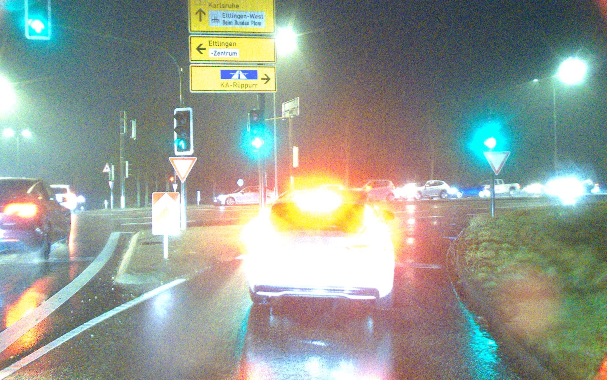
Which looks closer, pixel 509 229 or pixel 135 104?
pixel 509 229

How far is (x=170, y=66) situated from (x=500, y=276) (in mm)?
10747

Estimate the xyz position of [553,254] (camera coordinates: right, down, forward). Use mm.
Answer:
(4842, 1189, 10313)

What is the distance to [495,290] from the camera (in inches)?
281

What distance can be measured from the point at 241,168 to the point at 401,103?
2597 centimetres

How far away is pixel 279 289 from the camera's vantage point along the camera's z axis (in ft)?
19.7

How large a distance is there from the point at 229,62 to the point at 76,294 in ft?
30.5

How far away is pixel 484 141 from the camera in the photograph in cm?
1753

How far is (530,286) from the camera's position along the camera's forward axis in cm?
716

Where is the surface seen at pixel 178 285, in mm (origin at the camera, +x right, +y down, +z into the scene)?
(-1928, 1402, 8229)

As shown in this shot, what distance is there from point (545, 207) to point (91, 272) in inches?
732

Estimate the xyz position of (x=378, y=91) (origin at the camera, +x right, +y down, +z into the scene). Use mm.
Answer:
(9352, -11715, 66581)

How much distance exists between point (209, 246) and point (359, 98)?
42.4 meters

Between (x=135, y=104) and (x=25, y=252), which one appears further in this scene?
(x=135, y=104)

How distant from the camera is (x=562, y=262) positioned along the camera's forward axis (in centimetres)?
941

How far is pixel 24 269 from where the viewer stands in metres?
9.57

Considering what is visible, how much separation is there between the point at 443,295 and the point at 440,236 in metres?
8.14

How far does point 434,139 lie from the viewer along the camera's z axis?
57.4 metres

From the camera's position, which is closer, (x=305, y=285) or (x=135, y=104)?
(x=305, y=285)

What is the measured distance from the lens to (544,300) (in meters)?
5.98

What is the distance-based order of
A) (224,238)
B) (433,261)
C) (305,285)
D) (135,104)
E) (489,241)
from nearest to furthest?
(305,285), (433,261), (489,241), (224,238), (135,104)

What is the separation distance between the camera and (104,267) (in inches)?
389

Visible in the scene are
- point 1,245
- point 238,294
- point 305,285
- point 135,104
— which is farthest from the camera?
point 135,104
